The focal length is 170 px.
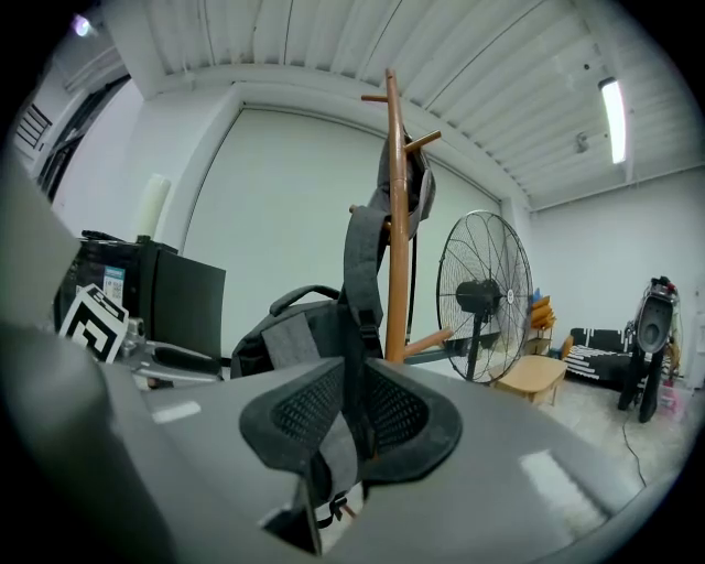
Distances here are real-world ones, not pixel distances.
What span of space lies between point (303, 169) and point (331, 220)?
42.3cm

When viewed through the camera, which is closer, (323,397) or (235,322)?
(323,397)

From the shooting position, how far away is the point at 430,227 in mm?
1405

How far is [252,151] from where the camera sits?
0.878 metres

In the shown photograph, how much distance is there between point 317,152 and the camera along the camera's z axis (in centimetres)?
103.3

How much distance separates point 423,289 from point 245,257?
1363 mm

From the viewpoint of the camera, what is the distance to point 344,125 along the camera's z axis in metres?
1.102

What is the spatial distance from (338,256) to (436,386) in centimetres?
107.6

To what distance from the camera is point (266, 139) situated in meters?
0.902

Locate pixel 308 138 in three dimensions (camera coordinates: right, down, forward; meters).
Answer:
(-0.349, -1.038, 1.005)

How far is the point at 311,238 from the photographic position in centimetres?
104.1

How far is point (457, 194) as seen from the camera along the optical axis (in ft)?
5.196

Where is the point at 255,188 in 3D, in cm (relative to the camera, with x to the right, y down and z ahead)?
(-64.9, -56.7, 90.1)

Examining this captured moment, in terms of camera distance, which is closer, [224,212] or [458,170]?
[224,212]

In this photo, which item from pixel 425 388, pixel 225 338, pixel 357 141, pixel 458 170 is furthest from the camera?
pixel 458 170

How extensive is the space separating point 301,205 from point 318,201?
0.405ft

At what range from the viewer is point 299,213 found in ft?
3.308
